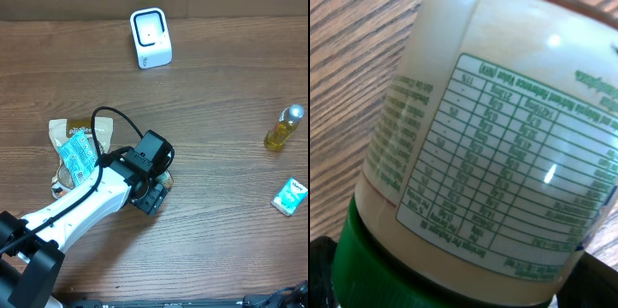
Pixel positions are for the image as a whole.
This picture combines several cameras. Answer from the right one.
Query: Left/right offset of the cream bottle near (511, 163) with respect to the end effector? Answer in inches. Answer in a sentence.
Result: The lateral shift required before the jaws line up with the cream bottle near (511, 163) is 0.6in right.
